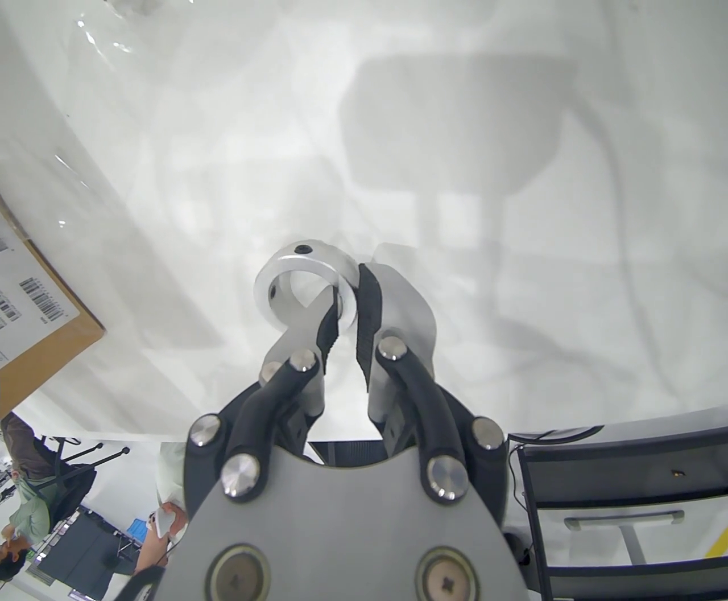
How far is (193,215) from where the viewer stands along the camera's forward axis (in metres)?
0.134

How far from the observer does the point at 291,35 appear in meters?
0.085

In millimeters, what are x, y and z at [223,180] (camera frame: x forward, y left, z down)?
(120, 58, -50)

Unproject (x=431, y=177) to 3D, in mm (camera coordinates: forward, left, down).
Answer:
(99, -29, -42)

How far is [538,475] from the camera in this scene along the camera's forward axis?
945mm

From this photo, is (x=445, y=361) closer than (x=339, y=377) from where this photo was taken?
Yes

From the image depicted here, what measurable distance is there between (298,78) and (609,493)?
1.504 meters

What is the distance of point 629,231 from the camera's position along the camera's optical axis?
0.298 ft

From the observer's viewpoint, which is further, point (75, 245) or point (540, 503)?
point (540, 503)

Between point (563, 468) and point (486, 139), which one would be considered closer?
point (486, 139)

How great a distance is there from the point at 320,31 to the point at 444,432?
0.410ft

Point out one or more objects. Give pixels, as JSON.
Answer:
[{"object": "silver metal ring", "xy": [296, 275]}]

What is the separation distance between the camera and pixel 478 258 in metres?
0.110

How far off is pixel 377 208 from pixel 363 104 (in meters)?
0.037

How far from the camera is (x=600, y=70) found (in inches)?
2.77

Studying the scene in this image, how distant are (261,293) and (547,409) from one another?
166 millimetres

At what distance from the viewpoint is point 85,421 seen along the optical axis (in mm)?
359

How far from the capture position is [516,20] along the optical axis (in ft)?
0.229
